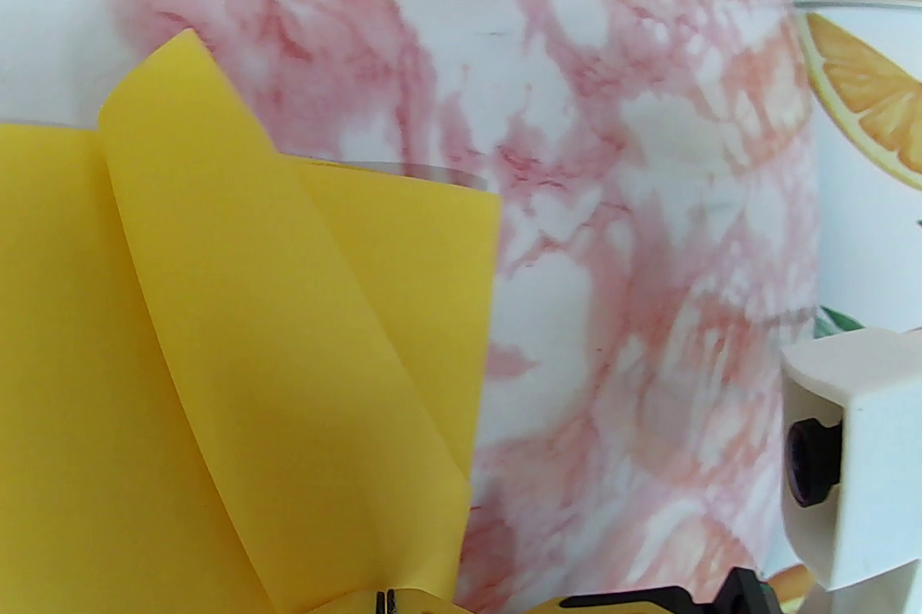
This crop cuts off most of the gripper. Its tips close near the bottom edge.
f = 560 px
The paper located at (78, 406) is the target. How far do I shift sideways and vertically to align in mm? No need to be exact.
37 millimeters left / 43 millimeters up.

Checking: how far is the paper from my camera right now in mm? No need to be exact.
68 millimeters.

